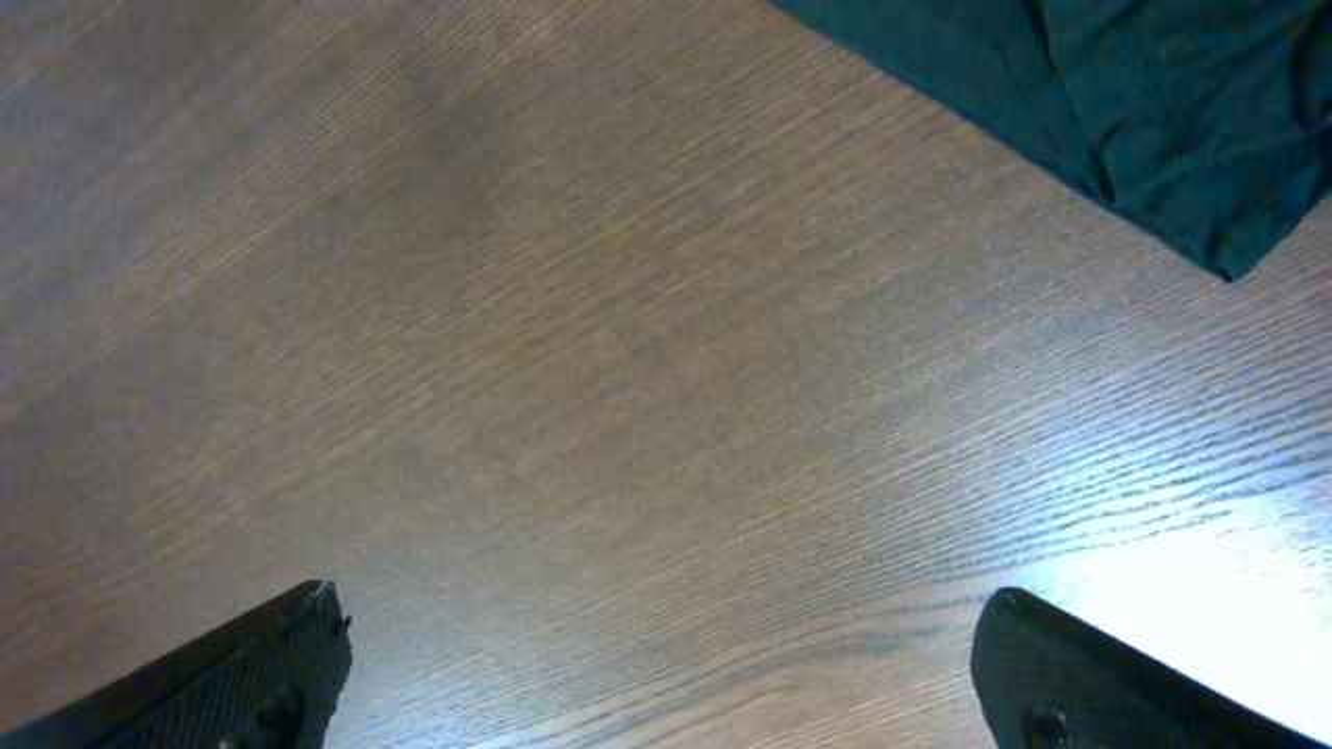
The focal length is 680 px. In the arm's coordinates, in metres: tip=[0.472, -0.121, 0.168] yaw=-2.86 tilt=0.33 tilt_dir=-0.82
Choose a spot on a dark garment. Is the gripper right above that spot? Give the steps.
Dark garment: at (1158, 96)
Going straight down, the gripper lands at: (731, 401)
Offset right in the picture ~ 0.141 m
Offset up in the picture ~ 0.109 m
Picture right, in the arm's axes = (cos(yaw), sin(yaw)) = (cos(-2.86), sin(-2.86)) = (-0.961, -0.278)
Picture up, in the arm's axes = (-sin(yaw), cos(yaw)) = (0.278, -0.961)
Move = offset right * picture right + offset up * picture up = 0.141 * (-0.961, -0.278) + 0.109 * (0.278, -0.961) = (-0.105, -0.144) m
Target = tip + move = (0.472, -0.121) + (-0.105, -0.144) = (0.367, -0.265) m
Length of the move = sqrt((-0.105)**2 + (-0.144)**2) = 0.178 m
Lined up (within 0.02 m)? 0.178 >= 0.02, so no
